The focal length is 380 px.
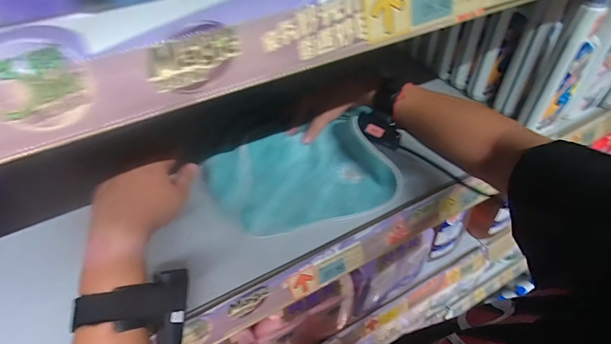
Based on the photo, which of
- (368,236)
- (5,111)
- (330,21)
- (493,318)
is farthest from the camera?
(368,236)

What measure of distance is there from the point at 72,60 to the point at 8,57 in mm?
26

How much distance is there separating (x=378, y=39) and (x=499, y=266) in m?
1.081

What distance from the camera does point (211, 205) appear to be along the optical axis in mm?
506

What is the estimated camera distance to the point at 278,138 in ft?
1.937

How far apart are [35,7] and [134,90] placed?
56 millimetres

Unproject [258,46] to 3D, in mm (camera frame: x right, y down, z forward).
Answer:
(-29, -78, 235)

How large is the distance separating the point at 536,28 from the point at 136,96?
56.3 cm

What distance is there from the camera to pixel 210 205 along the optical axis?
50.5 cm

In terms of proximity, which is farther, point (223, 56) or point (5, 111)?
point (223, 56)

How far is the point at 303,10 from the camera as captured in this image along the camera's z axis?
24.2 centimetres

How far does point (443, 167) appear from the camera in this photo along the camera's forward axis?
1.670 ft

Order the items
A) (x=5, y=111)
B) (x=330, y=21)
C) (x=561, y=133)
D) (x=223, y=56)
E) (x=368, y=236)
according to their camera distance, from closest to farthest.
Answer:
(x=5, y=111), (x=223, y=56), (x=330, y=21), (x=368, y=236), (x=561, y=133)

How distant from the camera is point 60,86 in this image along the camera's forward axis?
196 mm

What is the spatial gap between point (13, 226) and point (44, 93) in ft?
1.546

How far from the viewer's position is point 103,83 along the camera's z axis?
0.204m

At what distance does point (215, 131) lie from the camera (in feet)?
2.055

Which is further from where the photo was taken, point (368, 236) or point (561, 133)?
point (561, 133)

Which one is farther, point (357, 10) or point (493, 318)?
point (493, 318)

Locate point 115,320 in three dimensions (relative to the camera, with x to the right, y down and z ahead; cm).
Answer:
(-15.1, 11.8, 30.0)

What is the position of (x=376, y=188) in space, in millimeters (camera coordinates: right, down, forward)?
(101, 23, 541)

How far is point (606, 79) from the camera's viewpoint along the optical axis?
0.601 m

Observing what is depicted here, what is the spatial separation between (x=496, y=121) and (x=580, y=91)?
28.7 cm
